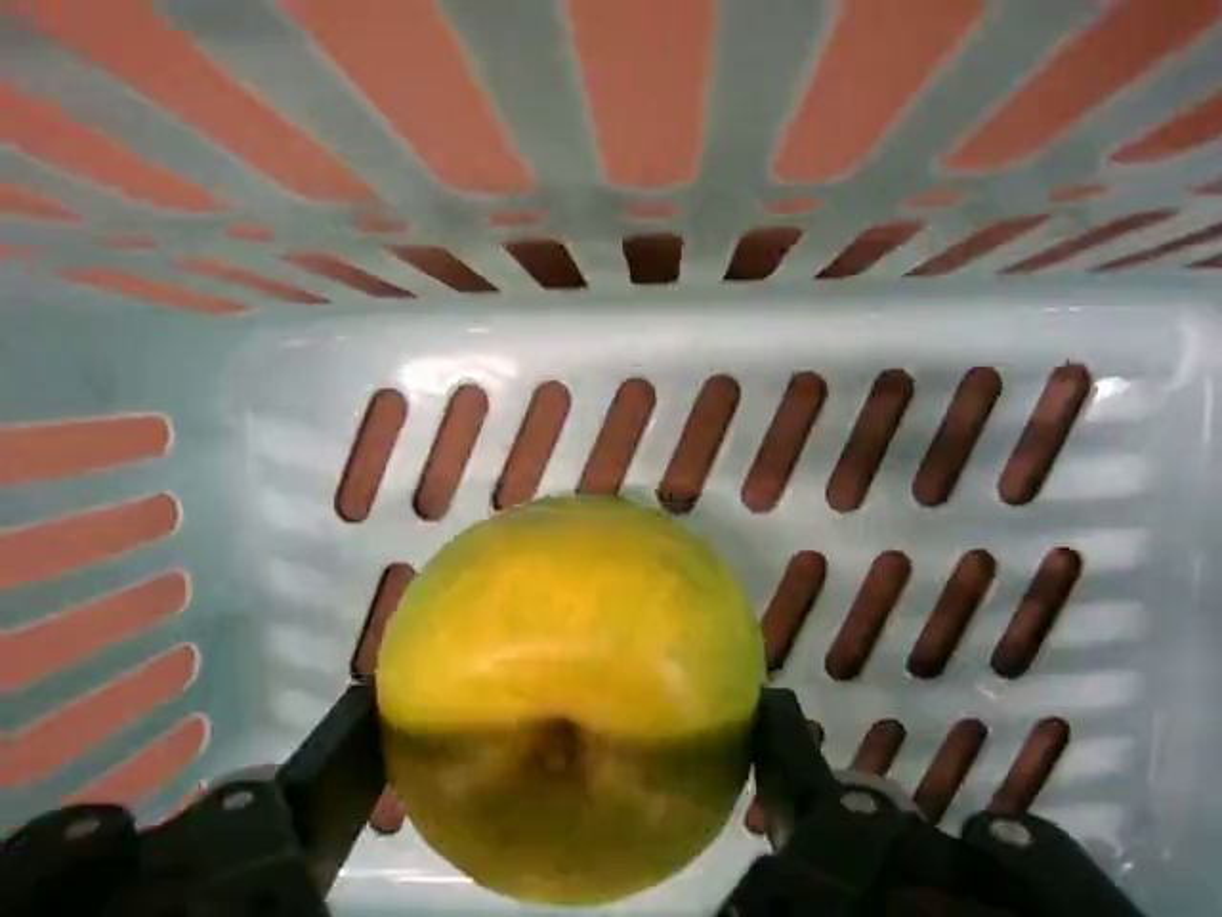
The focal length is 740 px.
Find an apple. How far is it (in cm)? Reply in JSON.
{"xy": [569, 690], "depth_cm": 12.1}
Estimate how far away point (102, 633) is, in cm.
15.9
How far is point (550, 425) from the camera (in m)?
0.194
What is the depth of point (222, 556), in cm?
19.3
